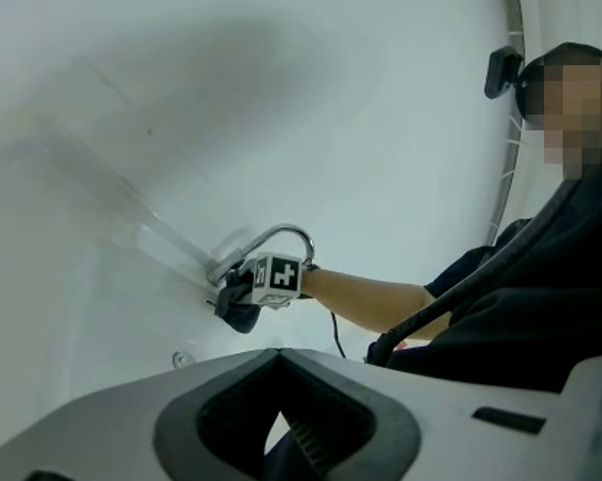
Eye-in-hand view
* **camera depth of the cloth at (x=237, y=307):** 48cm
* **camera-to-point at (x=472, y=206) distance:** 137cm
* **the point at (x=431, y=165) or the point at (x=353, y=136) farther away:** the point at (x=431, y=165)
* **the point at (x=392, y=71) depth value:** 53cm
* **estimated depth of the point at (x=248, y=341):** 63cm
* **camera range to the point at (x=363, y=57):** 47cm
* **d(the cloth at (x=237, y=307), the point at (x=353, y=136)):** 55cm
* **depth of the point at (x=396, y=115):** 62cm
